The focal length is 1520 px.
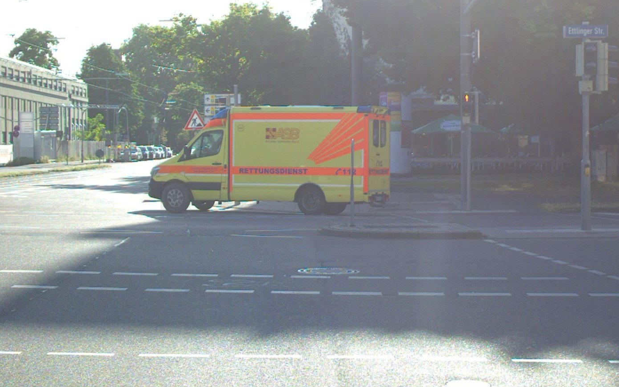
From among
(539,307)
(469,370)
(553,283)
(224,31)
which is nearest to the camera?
(469,370)

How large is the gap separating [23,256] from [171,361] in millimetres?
9780

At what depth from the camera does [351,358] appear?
11.4 m

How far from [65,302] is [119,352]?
3699 mm

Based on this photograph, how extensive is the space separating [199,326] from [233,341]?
104 centimetres

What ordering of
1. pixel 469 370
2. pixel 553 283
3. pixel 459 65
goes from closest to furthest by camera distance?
pixel 469 370 → pixel 553 283 → pixel 459 65

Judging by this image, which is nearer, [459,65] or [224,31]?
[459,65]

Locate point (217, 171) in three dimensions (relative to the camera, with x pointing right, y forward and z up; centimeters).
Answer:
(-234, 3896, 56)

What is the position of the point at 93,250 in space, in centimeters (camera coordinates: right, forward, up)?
(-304, 2158, -81)

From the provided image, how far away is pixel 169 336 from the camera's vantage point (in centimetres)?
1271

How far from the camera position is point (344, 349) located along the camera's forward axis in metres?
12.0

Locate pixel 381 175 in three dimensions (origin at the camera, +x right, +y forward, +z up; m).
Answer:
(1.78, 37.47, 0.44)

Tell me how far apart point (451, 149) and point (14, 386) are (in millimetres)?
67863

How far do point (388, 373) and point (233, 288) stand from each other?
246 inches

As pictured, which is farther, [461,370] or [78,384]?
[461,370]

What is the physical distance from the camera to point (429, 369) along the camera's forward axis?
10.9 meters

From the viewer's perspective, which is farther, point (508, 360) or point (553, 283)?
point (553, 283)

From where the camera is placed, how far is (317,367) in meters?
11.0

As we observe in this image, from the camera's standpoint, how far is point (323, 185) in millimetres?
38021

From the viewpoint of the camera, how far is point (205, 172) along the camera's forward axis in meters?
39.1

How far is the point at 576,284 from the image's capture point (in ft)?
57.9

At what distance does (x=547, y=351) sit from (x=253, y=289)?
5.41m

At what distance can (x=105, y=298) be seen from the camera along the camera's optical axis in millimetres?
15595
